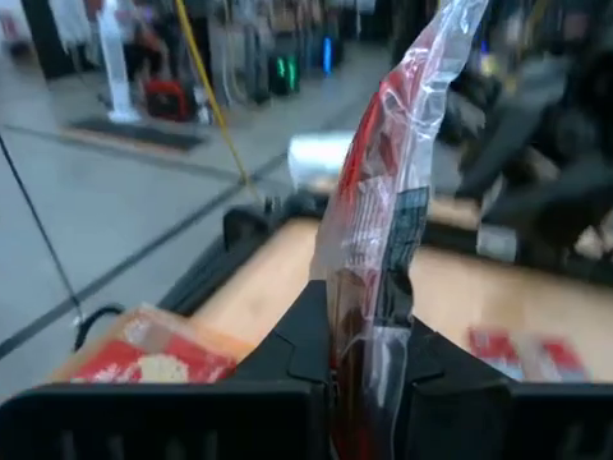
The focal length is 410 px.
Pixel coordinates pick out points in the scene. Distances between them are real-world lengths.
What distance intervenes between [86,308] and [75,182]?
4.652 feet

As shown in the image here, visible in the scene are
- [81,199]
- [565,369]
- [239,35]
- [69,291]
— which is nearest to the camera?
[565,369]

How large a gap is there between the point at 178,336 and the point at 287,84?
4805mm

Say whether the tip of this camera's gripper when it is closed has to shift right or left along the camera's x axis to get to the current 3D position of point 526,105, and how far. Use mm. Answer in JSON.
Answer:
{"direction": "right", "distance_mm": 121}

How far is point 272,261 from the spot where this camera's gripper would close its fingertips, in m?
0.452

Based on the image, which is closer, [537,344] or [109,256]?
[537,344]

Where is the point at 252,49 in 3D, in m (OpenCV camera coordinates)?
(-0.574, -1.905, 4.362)

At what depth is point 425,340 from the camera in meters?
0.072

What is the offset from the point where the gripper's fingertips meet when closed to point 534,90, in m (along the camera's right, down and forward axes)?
(0.130, -0.106, 0.144)

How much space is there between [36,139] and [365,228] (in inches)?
165.21

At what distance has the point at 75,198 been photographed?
2.586 m

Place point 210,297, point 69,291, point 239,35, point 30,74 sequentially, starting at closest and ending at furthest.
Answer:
point 210,297
point 69,291
point 239,35
point 30,74

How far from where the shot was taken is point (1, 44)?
4.584 metres

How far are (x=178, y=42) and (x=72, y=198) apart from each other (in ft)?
6.675

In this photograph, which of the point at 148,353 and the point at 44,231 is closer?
the point at 148,353

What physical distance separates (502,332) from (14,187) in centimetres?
315.9

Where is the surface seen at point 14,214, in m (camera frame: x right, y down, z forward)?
(-1.724, -0.094, 2.401)

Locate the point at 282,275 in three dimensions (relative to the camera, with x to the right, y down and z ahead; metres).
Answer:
(-0.031, 0.058, 0.532)

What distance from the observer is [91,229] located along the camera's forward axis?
2.269m

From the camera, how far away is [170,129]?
12.400ft

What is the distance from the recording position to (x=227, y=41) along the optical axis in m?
4.144

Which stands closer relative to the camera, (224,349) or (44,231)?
(224,349)

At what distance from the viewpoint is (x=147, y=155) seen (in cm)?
323.8

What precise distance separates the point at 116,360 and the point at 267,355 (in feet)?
1.005

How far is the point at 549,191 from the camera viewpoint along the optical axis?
0.734 ft

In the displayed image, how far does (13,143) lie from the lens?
11.046 ft

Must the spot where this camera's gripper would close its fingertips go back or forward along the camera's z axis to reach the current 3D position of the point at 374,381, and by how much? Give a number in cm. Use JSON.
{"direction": "back", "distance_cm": 4.3}
